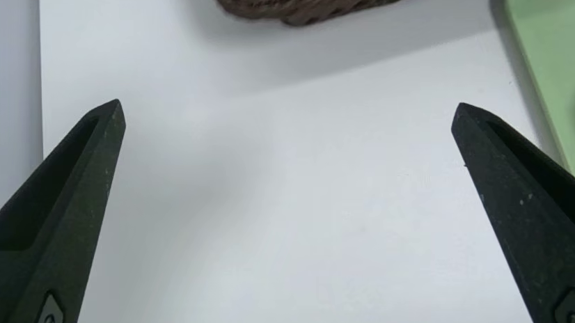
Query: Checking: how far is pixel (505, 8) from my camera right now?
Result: About 0.348 m.
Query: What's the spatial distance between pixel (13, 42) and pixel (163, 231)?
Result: About 0.246 m apart.
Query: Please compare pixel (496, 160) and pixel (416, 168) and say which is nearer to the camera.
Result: That would be pixel (496, 160).
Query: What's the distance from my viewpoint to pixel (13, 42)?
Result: 0.418 m from the camera.
